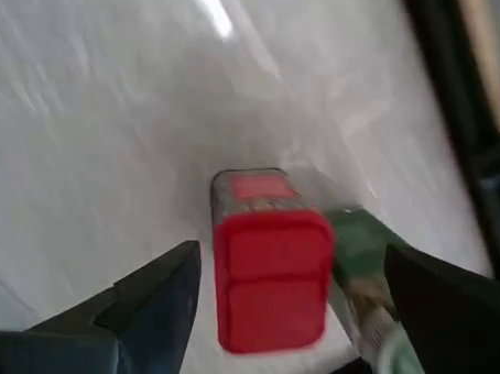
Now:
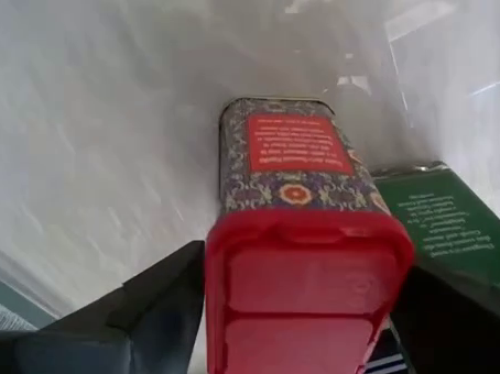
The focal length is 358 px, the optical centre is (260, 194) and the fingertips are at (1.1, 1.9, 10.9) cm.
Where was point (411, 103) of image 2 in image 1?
[334, 169]
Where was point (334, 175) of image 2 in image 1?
[285, 198]
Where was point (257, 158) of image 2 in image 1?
[239, 194]
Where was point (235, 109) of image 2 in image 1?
[222, 176]
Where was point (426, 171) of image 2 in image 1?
[350, 212]
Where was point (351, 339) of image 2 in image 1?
[308, 294]
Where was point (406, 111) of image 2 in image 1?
[331, 174]
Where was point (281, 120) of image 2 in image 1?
[253, 177]
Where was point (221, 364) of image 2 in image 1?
[228, 327]
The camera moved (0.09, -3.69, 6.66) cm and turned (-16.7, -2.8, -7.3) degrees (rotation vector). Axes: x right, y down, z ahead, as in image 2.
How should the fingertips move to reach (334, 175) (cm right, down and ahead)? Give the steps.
Match in image 1: (285, 198)
Lens distortion: small
With the camera's turn undone = (285, 198) rotated by (16.7, 2.8, 7.3) degrees = (310, 96)
Parallax in y = 96 - 175 = -79 px
Pixels from centre = 96 - 194 = -98 px
Depth = (focal length * move down - pixels from centre * move ahead) / parallax = (358 * (-3.69) - (-98) * 6.66) / (-79) = (-1321.02 - (-652.68)) / (-79) = -668.34 / (-79) = 8.5 cm
Right of the camera = (x - centre x) * depth / focal length = (334 - 260) * 8.5 / 358 = 1.8 cm
Down from the camera = (y - centre y) * depth / focal length = (175 - 194) * 8.5 / 358 = -0.5 cm
Offset = (right, down, depth) - fingertips = (1.8, -0.5, 8.5) - (1.1, 1.9, 10.9) = (0.7, -2.4, -2.4) cm
Would closing now pinch that exact spot? no
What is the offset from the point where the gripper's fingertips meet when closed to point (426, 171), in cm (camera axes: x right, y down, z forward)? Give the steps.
Match in image 1: (350, 212)
Lens distortion: small
With the camera's turn undone = (350, 212) rotated by (16.7, 2.8, 7.3) degrees = (375, 119)
Parallax in y = 119 - 171 = -52 px
Pixels from centre = 119 - 194 = -75 px
Depth = (focal length * move down - pixels from centre * move ahead) / parallax = (358 * (-3.69) - (-75) * 6.66) / (-52) = (-1321.02 - (-499.5)) / (-52) = -821.52 / (-52) = 15.8 cm
Right of the camera = (x - centre x) * depth / focal length = (426 - 260) * 15.8 / 358 = 7.3 cm
Down from the camera = (y - centre y) * depth / focal length = (171 - 194) * 15.8 / 358 = -1.0 cm
Offset = (right, down, depth) - fingertips = (7.3, -1.0, 15.8) - (1.1, 1.9, 10.9) = (6.2, -2.9, 4.9) cm
Would closing now pinch that exact spot? no
